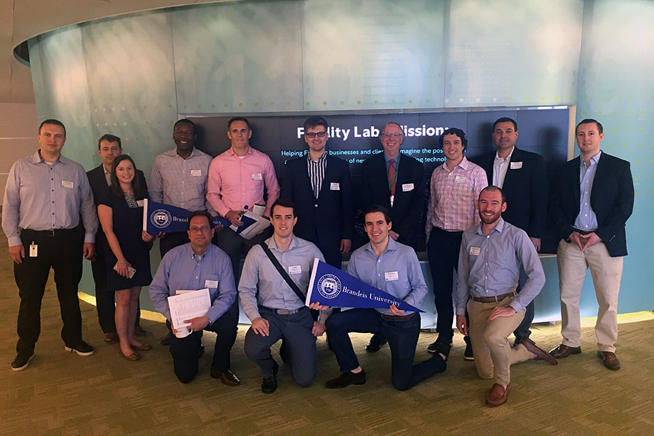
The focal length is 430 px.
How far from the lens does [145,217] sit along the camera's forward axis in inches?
140

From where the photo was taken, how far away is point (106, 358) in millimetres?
3729

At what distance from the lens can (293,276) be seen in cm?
319

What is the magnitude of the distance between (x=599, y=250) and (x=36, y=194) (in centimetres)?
460

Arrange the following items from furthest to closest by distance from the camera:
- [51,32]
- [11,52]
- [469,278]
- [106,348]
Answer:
[11,52]
[51,32]
[106,348]
[469,278]

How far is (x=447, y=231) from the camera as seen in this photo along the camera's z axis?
3664mm

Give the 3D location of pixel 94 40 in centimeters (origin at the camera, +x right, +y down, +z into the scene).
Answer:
(-250, -191, 459)

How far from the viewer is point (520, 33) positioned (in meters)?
4.00

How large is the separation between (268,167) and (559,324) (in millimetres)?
3315

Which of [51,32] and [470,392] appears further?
[51,32]

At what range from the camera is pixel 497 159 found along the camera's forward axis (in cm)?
388

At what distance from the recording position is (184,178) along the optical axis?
3996 mm

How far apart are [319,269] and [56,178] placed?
234 cm

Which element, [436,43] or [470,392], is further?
[436,43]

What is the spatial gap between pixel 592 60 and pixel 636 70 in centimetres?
45

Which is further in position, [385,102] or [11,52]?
[11,52]

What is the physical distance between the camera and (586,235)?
349 centimetres

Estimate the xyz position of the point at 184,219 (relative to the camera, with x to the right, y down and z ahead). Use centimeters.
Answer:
(-125, 1, 376)

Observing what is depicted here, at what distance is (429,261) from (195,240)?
200 cm

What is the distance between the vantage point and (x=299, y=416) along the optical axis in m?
2.78

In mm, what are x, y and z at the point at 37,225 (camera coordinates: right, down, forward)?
(-2347, 58, 3473)

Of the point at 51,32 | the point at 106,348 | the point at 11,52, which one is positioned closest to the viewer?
the point at 106,348

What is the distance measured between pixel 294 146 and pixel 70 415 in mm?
2844
